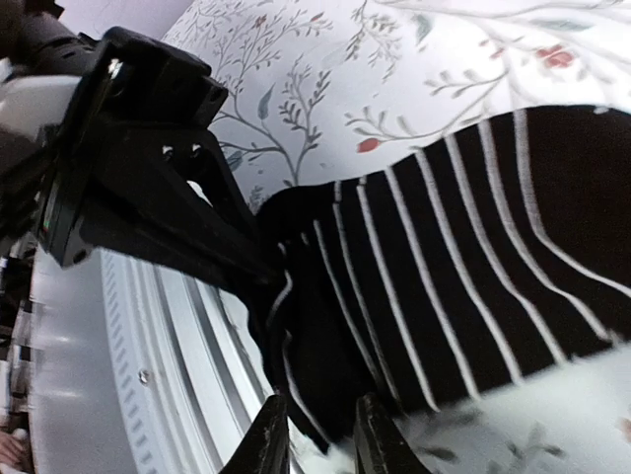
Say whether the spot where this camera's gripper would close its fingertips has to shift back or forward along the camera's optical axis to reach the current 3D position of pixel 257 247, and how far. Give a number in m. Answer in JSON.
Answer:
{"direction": "forward", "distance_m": 0.034}

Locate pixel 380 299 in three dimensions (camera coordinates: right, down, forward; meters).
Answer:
(0.021, 0.022, 0.111)

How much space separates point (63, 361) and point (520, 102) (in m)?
0.463

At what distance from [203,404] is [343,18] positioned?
0.239 meters

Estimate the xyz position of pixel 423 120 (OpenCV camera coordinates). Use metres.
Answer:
(0.043, -0.046, 0.127)

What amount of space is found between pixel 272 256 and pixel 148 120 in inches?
2.86

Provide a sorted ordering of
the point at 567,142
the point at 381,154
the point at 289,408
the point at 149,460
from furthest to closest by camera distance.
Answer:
the point at 149,460
the point at 381,154
the point at 289,408
the point at 567,142

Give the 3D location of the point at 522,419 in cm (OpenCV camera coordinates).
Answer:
(5.9, 5.3, 7.4)

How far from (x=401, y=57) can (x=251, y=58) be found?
0.454 ft

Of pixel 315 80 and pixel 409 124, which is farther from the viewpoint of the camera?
pixel 315 80

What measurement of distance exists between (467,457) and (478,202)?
8.1 centimetres

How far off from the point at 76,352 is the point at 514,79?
0.408 meters

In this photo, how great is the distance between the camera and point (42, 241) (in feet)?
0.373

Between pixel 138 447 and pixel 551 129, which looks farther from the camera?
pixel 138 447

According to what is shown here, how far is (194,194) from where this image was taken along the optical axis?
0.110 metres

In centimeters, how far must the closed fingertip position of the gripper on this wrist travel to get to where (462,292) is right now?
5.6

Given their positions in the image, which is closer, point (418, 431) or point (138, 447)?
point (418, 431)

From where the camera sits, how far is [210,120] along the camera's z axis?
0.149m

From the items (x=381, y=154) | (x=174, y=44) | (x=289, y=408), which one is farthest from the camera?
(x=174, y=44)

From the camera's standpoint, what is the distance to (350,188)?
0.135 meters

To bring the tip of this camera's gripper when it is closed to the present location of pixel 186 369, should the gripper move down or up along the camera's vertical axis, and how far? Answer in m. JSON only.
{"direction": "down", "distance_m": 0.020}

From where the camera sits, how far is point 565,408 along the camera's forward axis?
0.068 m

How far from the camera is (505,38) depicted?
0.376 feet

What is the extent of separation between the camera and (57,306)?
366 mm

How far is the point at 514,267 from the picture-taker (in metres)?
0.088

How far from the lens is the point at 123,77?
0.318ft

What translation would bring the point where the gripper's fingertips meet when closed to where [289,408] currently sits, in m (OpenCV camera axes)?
(-0.011, 0.011, 0.019)
